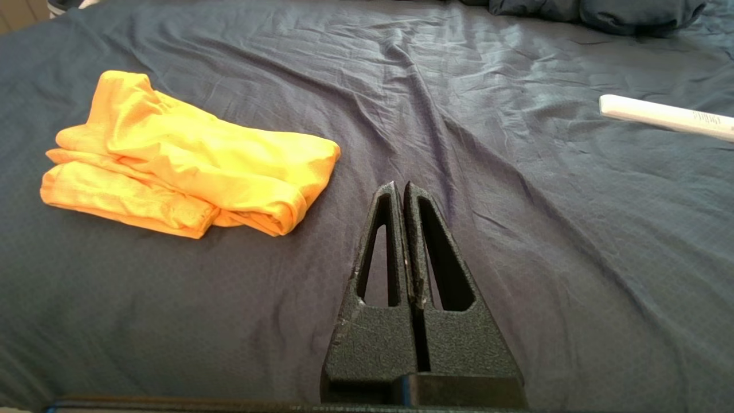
### what depth is the garment near (183,160) at
(in m)
About 0.341 metres.

### Work out how far the spot at pixel (210,24) is from the camera's viewpoint. (in m)
About 0.696 metres from the camera.

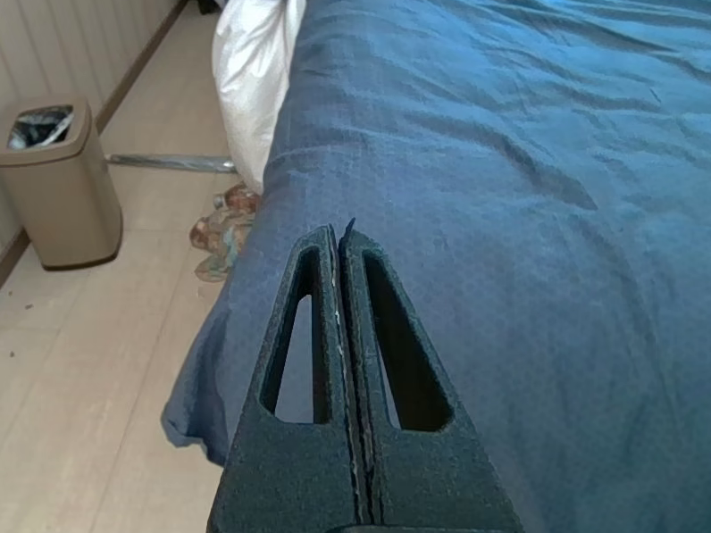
### what depth is the spot at pixel (131,165) at
(in m)
About 1.386 metres.

### Work out how far the spot at pixel (73,447) is from the camera's viewpoint. (in m)
About 0.877 metres from the camera.

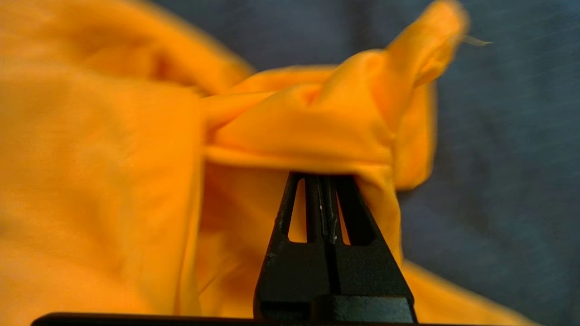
### what depth is the slate-blue sheet near (498,136) at
(in m)
About 0.135 metres.

### Work out how far the spot at pixel (74,36) is from the camera's viewpoint. (in m)
About 0.130 metres from the camera.

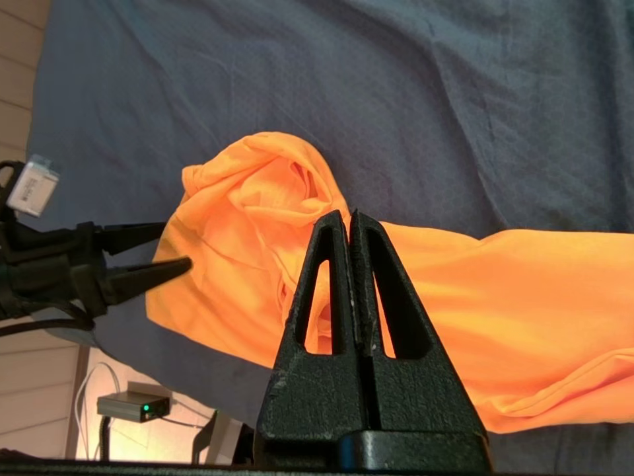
### what depth is the green light near (146,408) at
(in m)
About 1.252 metres.

### Work out how far the garment near (479,297) is from the camera's viewpoint. (in m)
About 0.262 metres from the camera.

